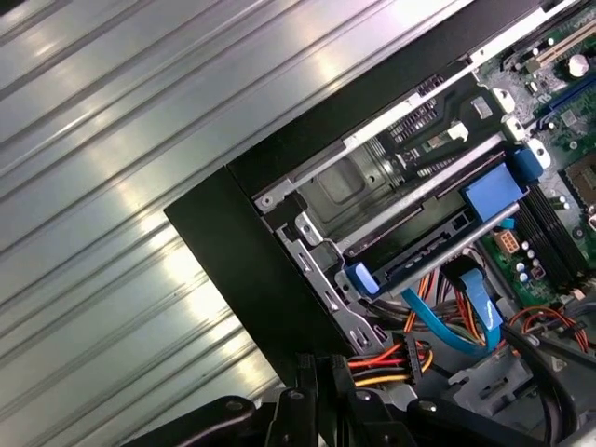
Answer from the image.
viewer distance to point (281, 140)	17 centimeters
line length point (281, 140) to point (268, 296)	7 centimeters
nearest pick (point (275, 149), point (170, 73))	point (275, 149)
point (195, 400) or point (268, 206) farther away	point (195, 400)
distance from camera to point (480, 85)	19 centimeters
